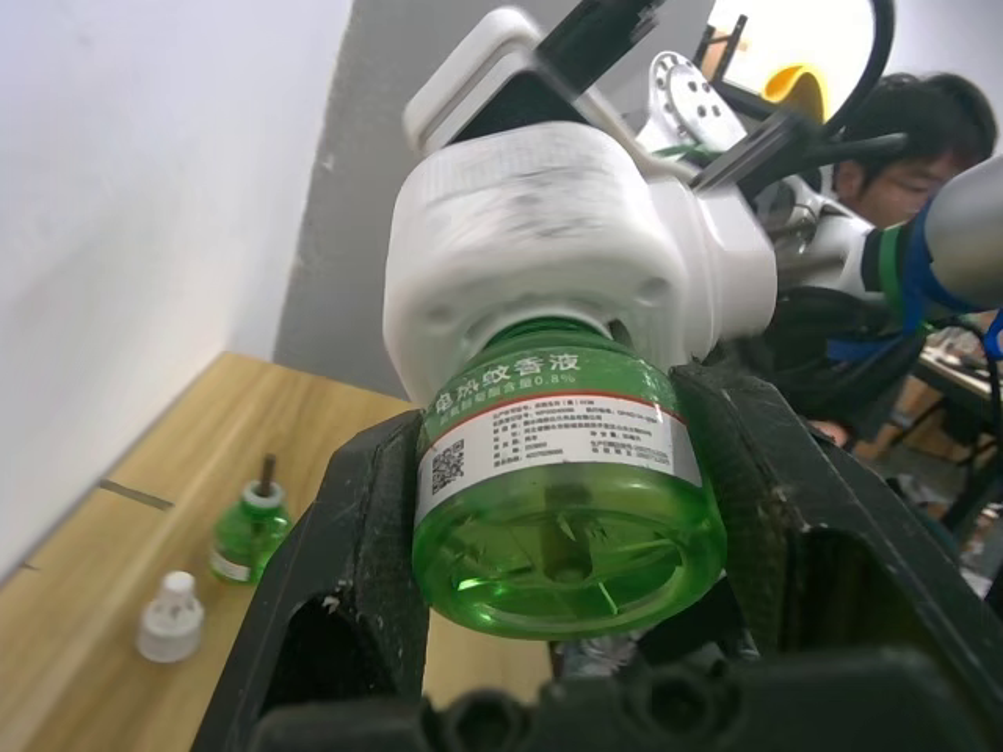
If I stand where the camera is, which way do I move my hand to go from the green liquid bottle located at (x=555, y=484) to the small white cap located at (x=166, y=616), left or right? left
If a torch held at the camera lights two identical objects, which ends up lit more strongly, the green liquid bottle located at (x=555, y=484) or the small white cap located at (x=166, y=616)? the green liquid bottle
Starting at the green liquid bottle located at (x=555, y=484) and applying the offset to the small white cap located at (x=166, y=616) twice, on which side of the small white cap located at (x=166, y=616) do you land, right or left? left
